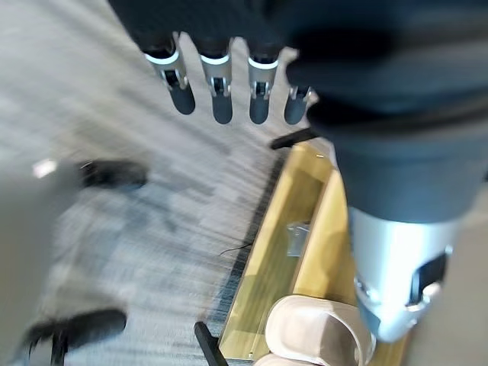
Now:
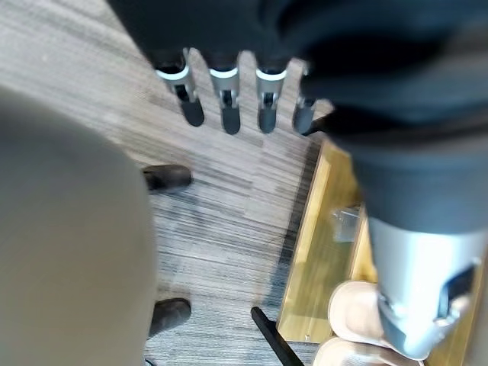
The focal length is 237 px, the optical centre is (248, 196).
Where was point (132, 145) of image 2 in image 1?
[86, 134]
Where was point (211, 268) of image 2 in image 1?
[157, 276]
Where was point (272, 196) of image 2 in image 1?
[233, 205]
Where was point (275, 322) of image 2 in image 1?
[218, 339]
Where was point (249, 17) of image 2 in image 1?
on the gripper
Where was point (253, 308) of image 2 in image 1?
[197, 323]
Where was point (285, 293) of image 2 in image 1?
[231, 307]
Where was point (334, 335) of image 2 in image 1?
[269, 351]
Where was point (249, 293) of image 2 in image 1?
[195, 307]
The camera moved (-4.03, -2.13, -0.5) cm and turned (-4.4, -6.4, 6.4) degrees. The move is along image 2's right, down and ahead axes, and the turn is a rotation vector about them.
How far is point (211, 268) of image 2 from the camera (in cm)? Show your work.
In image 1: (157, 276)
Lens distortion: small
Corrected for the turn = (157, 276) rotated by (4.4, 6.4, -6.4) degrees = (196, 262)
Shift in x = 196 - 211 = -15 px
Pixels from centre = 196 - 248 = -52 px
Depth = (focal length × move right - pixels from centre × move ahead) / shift = (237 × (-4.03) - (-52) × (-0.5)) / (-15) = (-955.11 - 26) / (-15) = -981.11 / (-15) = 65.4 cm
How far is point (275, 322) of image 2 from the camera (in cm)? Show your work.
In image 1: (218, 339)
Lens distortion: small
Corrected for the turn = (218, 339) rotated by (4.4, 6.4, -6.4) degrees = (260, 316)
Shift in x = 260 - 275 = -15 px
Pixels from centre = 260 - 248 = 12 px
Depth = (focal length × move right - pixels from centre × move ahead) / shift = (237 × (-4.03) - 12 × (-0.5)) / (-15) = (-955.11 - (-6)) / (-15) = -949.11 / (-15) = 63.3 cm
